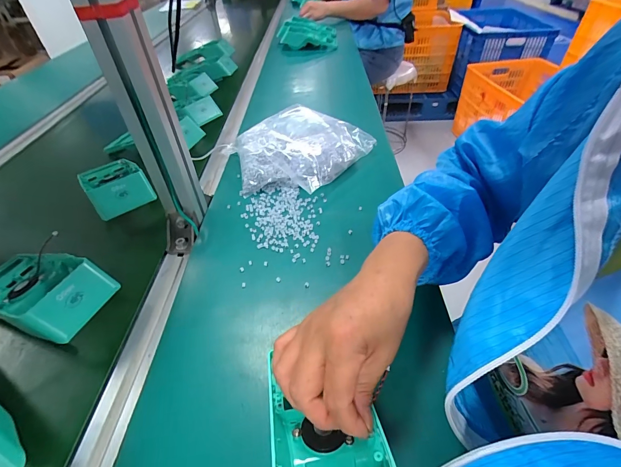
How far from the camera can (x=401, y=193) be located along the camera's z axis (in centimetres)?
32.9

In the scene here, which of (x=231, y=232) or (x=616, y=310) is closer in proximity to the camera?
(x=616, y=310)

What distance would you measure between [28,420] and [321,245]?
13.13 inches

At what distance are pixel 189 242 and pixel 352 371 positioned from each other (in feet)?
0.98

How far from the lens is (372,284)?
0.840 feet

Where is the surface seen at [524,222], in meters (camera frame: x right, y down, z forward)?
(0.127, -0.006, 0.192)

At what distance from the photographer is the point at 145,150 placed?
1.247 feet

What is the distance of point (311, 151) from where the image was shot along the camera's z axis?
52.2 cm

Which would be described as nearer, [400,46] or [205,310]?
[205,310]

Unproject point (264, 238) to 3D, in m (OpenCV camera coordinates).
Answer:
(-0.061, 0.006, 0.433)

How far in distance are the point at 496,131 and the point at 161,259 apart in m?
0.42

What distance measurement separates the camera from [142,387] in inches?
11.57

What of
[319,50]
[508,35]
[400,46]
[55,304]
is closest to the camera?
[55,304]

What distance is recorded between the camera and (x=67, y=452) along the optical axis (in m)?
0.27

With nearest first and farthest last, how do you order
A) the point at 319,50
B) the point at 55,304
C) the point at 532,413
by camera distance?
1. the point at 532,413
2. the point at 55,304
3. the point at 319,50

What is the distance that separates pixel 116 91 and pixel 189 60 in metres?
0.84

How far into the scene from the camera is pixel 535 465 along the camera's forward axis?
167 millimetres

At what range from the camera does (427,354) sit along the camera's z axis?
0.31m

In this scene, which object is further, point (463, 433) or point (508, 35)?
point (508, 35)

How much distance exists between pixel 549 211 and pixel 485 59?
2.17 meters

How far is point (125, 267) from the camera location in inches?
16.42

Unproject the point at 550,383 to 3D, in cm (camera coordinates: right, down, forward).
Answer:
(14.3, 8.9, 19.2)

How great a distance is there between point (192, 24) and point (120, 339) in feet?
6.77
